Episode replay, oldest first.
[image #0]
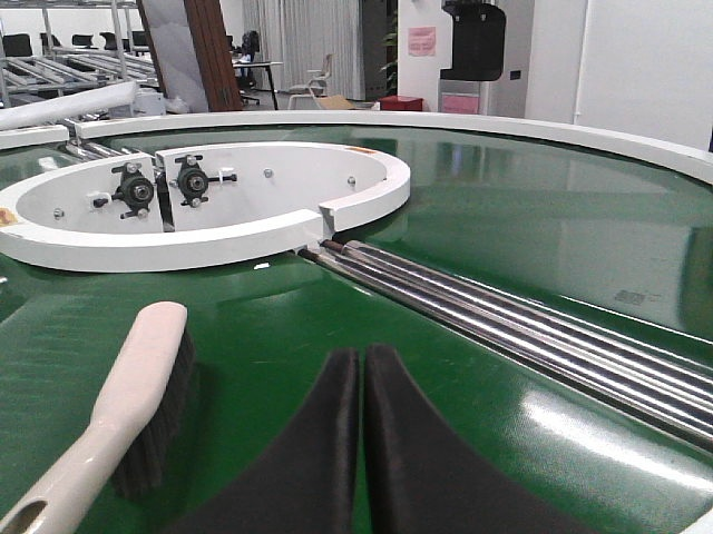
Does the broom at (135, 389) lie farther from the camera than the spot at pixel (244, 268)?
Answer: no
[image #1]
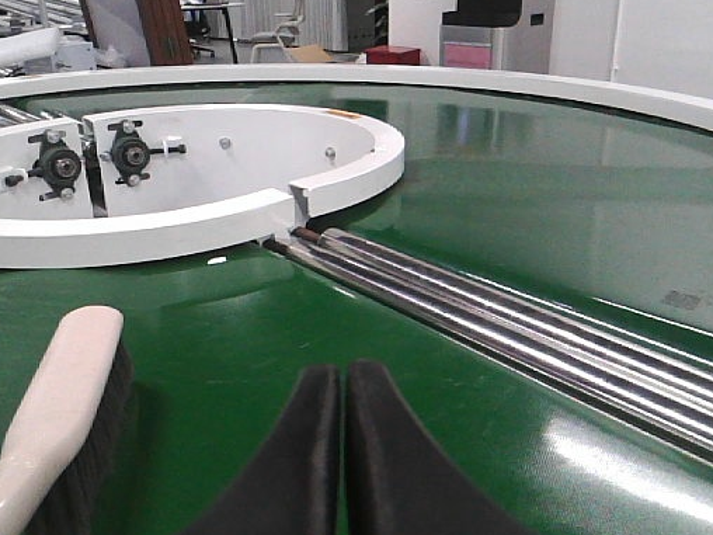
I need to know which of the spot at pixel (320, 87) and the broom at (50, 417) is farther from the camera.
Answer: the spot at pixel (320, 87)
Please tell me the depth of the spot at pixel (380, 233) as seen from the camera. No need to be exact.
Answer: 72 cm
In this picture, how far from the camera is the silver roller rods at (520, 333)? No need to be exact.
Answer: 51 cm
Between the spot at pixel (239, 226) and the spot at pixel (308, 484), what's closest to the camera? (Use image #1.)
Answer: the spot at pixel (308, 484)
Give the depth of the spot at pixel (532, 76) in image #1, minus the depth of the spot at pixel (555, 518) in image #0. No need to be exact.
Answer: 136 cm
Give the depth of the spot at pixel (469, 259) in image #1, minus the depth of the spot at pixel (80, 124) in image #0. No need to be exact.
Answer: -83 cm
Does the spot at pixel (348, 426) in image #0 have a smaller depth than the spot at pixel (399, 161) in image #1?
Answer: yes
